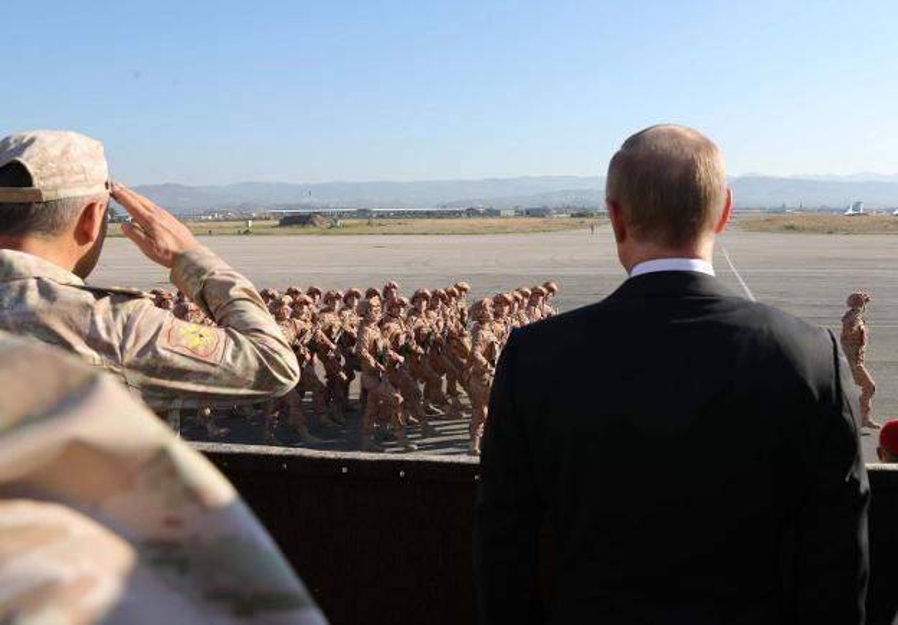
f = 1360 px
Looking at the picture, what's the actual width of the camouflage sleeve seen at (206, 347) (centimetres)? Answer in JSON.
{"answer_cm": 21.0}

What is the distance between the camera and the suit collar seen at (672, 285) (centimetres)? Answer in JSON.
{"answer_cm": 187.0}

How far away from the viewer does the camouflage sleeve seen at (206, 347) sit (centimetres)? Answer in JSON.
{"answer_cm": 185.9}

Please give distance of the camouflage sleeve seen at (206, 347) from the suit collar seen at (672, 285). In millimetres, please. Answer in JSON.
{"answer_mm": 644}

